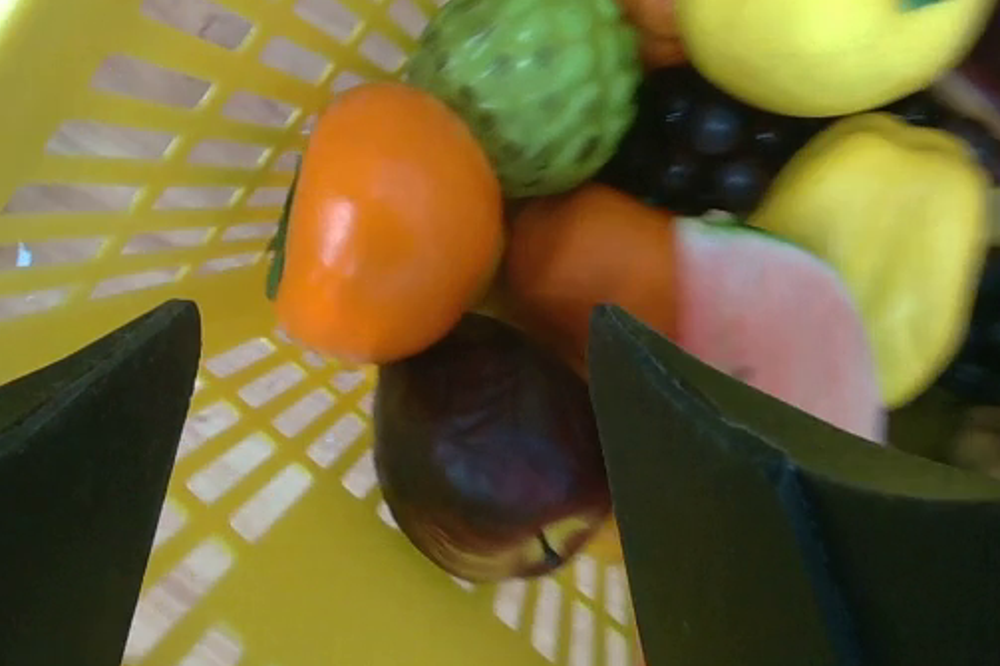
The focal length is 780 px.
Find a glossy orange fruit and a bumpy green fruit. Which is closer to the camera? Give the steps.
Glossy orange fruit: at (396, 215), depth ≈ 19.8 cm
Bumpy green fruit: at (529, 52), depth ≈ 23.3 cm
Depths: 19.8 < 23.3
Answer: glossy orange fruit
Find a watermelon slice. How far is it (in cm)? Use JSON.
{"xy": [768, 315], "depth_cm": 18.7}
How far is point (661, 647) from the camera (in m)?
0.10
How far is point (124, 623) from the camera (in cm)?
11.2
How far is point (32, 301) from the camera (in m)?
0.18
